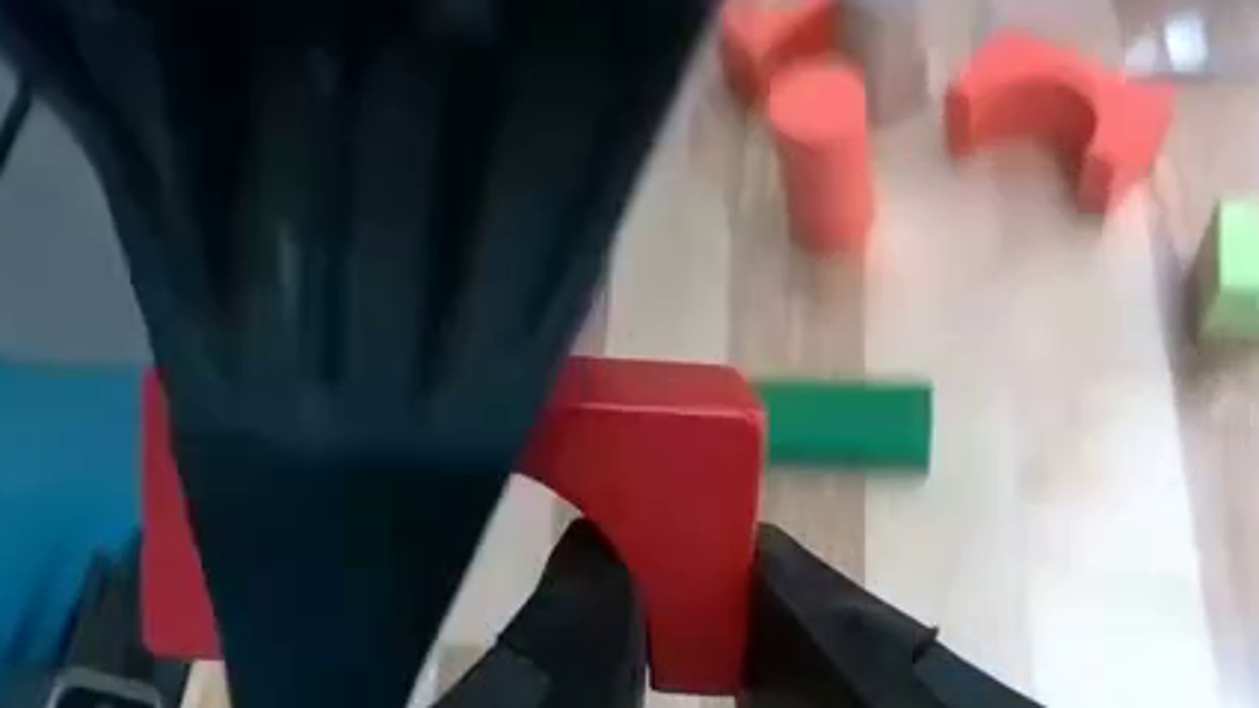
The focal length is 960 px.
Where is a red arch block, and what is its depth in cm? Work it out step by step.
Location: (1032, 93)
Opposite edges: (954, 80), (1155, 161)
Apparent span = √((1155 − 954)² + (161 − 80)²) = 217 px
True span ≈ 6.6 cm
Depth = focal length × true span ÷ apparent span = 960 × 6.6 ÷ 217 = 29.2 cm
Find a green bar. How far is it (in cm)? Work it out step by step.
Location: (848, 425)
Opposite edges: (841, 467), (843, 384)
Apparent span = √((843 − 841)² + (467 − 384)²) = 83 px
True span ≈ 2.6 cm
Depth = focal length × true span ÷ apparent span = 960 × 2.6 ÷ 83 = 30.1 cm
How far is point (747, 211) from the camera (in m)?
0.35
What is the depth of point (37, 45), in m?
0.07
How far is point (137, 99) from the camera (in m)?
0.07
